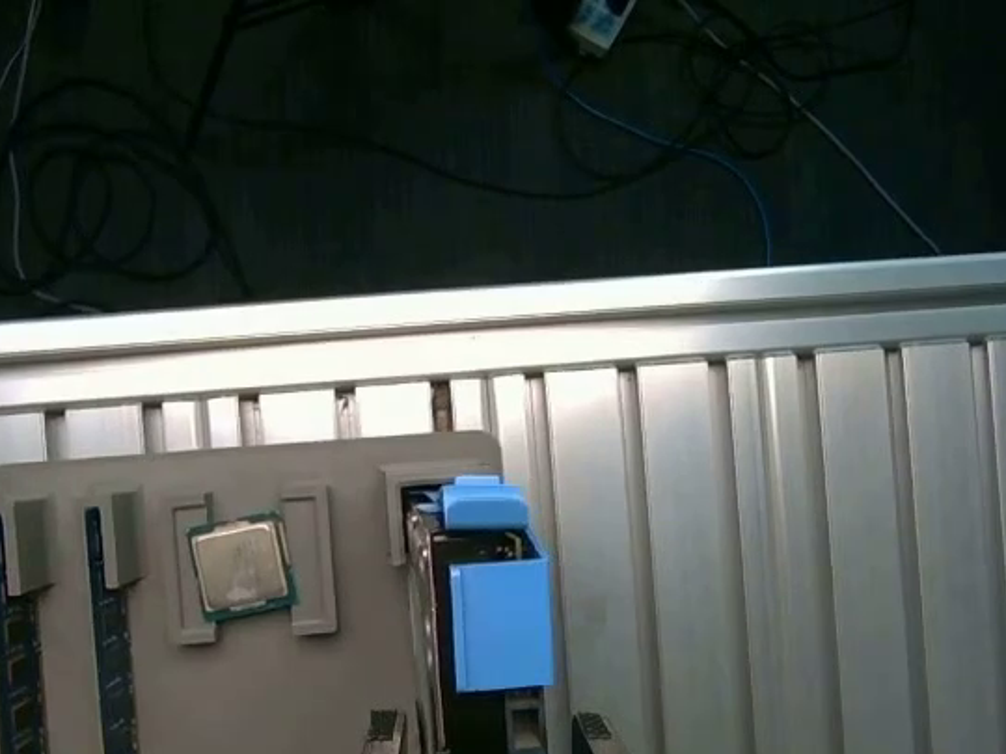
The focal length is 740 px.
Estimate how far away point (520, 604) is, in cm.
15.1
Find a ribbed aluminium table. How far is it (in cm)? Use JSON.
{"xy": [779, 559], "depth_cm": 31.7}
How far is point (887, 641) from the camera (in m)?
0.320
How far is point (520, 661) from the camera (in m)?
0.151
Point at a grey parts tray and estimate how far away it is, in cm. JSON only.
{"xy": [317, 727], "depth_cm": 29.9}
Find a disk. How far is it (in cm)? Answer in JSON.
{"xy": [492, 605], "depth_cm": 15.0}
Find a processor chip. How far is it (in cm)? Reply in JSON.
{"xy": [241, 563], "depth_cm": 28.6}
